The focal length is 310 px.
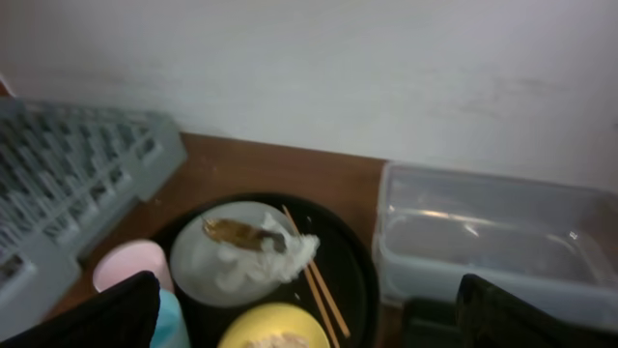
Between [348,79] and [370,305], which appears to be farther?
[348,79]

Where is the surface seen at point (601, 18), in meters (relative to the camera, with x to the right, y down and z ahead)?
(0.404, -0.212, 0.428)

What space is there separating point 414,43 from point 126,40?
1.936 ft

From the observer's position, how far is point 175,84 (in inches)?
27.64

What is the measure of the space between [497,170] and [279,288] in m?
0.48

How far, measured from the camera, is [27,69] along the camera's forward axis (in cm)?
80.3

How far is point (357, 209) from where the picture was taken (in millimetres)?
554

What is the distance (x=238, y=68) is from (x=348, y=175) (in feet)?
1.01

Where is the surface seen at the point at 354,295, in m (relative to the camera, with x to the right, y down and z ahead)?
(0.066, 0.164, 0.423)

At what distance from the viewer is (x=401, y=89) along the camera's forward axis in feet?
1.86

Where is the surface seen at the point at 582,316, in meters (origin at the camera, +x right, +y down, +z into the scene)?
(0.307, 0.159, 0.345)

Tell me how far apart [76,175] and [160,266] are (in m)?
0.36

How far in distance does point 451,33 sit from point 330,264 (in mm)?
404

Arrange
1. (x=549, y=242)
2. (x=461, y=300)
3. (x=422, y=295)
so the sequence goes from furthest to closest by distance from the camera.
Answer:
1. (x=549, y=242)
2. (x=422, y=295)
3. (x=461, y=300)

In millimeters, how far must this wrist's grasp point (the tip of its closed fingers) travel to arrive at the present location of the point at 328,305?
344

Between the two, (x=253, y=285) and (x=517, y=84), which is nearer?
(x=253, y=285)

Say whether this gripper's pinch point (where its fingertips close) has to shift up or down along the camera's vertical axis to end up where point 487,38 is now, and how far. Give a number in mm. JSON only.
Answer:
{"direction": "up", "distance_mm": 244}

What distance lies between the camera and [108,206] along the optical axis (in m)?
0.50

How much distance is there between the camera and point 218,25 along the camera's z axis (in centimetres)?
59.0

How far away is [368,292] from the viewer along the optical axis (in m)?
0.42

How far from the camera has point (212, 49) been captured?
62.4 centimetres

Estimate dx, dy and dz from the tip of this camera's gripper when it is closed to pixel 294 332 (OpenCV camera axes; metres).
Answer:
(-0.014, 0.146, 0.263)

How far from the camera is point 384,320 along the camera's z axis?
396 millimetres

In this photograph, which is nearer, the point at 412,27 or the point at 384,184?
the point at 384,184

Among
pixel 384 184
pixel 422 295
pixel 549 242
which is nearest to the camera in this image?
pixel 422 295

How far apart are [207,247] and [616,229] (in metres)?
0.59

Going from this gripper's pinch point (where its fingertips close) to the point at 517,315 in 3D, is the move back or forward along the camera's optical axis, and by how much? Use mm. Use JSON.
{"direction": "back", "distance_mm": 26}
